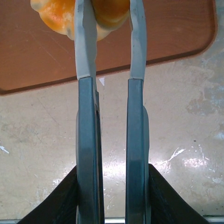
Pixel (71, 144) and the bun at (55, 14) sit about 22.2cm from each other.
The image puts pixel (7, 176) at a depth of 36.2cm.
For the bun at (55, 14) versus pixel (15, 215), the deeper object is pixel (15, 215).
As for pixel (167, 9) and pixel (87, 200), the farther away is pixel (167, 9).
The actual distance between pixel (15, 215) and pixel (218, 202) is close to 37.8cm.
